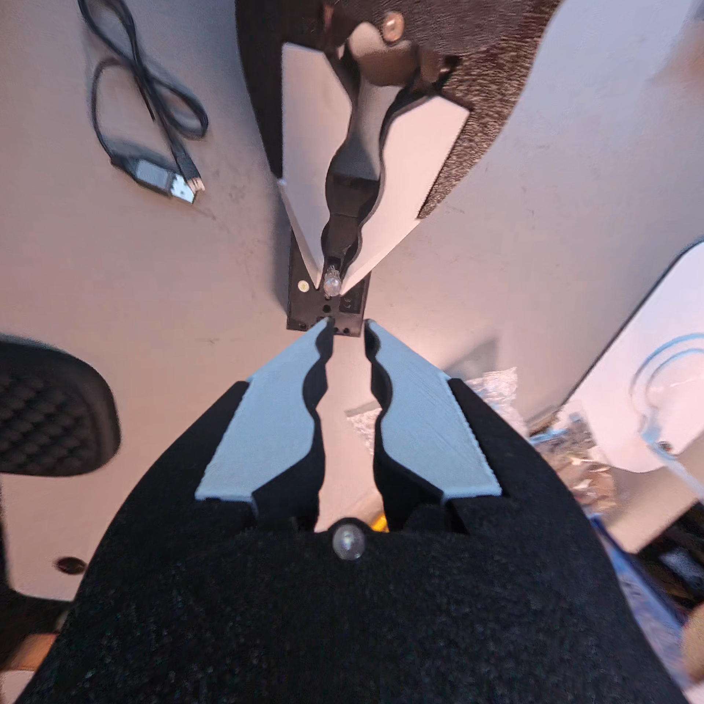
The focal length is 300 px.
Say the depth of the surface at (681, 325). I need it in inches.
10.3 inches.
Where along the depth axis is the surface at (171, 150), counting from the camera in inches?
7.1 inches.
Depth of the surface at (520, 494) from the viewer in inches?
2.5 inches.
